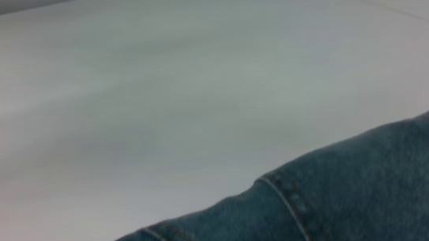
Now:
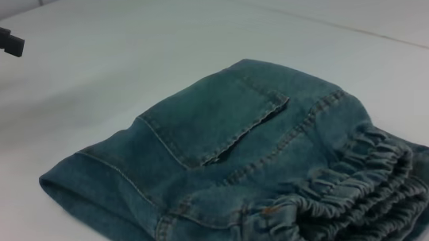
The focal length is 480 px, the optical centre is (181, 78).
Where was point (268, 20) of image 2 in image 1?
out of view
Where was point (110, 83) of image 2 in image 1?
[211, 102]
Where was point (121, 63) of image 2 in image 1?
[231, 74]
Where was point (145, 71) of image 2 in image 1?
[267, 92]
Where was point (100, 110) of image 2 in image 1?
[193, 143]
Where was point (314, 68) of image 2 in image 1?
out of view
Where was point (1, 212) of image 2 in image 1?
out of view
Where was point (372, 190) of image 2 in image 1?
out of view
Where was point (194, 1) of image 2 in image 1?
[337, 5]
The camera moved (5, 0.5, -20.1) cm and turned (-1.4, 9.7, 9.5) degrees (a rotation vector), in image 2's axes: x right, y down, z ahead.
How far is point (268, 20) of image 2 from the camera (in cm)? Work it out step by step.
Match in image 1: out of view, so can't triangulate
Depth by eye ≈ 69.6 cm
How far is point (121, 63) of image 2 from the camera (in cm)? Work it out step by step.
Match in image 1: (231, 74)
Lens distortion: small
Corrected for the turn = (231, 74) rotated by (1.4, -9.7, -9.5) degrees = (148, 61)
Disparity in x = 148 - 121 = 27 px
Pixels from centre = 148 - 181 = -33 px
Depth = (focal length × move right - pixels from centre × move ahead) / disparity = (480 × 5 - (-33) × (-20.1)) / 27 = (2400 - 663.3) / 27 = 1736.7 / 27 = 64.3 cm
